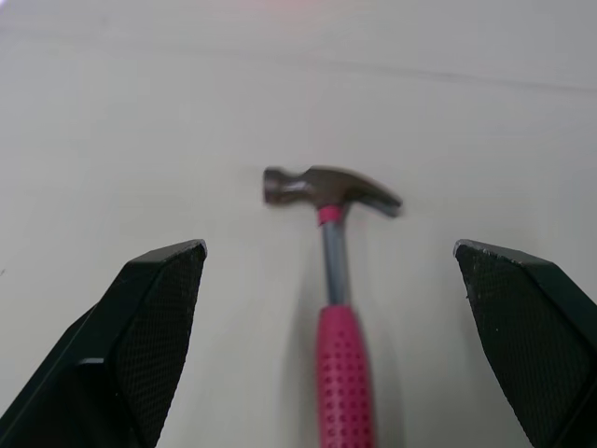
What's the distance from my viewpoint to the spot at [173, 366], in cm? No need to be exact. Approximately 8 cm.
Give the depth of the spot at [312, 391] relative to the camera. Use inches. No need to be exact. I'd say 6 in.
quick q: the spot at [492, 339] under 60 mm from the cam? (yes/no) No.
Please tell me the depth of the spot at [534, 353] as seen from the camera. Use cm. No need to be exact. About 7 cm.
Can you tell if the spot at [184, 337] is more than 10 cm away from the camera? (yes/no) No.
